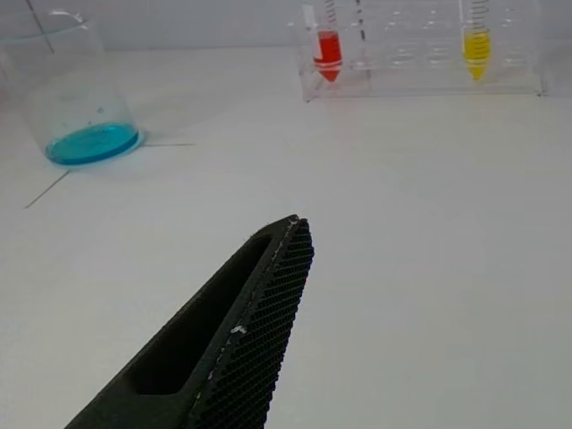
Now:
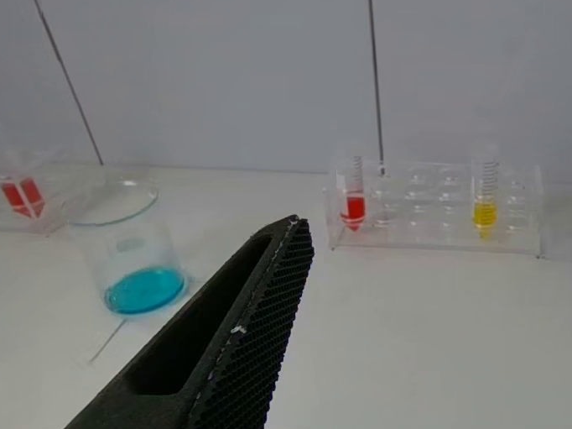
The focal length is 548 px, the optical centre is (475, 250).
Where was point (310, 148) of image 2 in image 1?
[281, 18]
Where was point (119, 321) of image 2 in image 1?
[62, 172]
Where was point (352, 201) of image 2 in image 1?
[325, 40]
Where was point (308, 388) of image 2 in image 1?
[277, 213]
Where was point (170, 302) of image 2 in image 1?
[123, 152]
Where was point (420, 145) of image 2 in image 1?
[403, 6]
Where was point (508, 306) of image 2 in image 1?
[509, 135]
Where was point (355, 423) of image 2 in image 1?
[332, 239]
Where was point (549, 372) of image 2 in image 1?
[560, 185]
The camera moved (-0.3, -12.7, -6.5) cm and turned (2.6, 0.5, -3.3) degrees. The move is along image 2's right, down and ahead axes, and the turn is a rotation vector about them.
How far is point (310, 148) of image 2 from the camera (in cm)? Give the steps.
Same point in image 1: (281, 18)
Lens distortion: small
Corrected for the turn = (281, 18) rotated by (-2.6, -0.5, 3.3) degrees = (292, 35)
Parallax in y = 35 - 148 = -113 px
Pixels from centre = 35 - 250 = -215 px
Depth = (focal length * move down - pixels from centre * move ahead) / parallax = (548 * (-12.7) - (-215) * (-6.5)) / (-113) = (-6959.6 - 1397.5) / (-113) = -8357.1 / (-113) = 74.0 cm
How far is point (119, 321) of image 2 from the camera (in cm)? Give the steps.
Same point in image 1: (62, 172)
Lens distortion: small
Corrected for the turn = (62, 172) rotated by (-2.6, -0.5, 3.3) degrees = (62, 173)
Parallax in y = 173 - 321 = -148 px
Pixels from centre = 173 - 250 = -77 px
Depth = (focal length * move down - pixels from centre * move ahead) / parallax = (548 * (-12.7) - (-77) * (-6.5)) / (-148) = (-6959.6 - 500.5) / (-148) = -7460.1 / (-148) = 50.4 cm
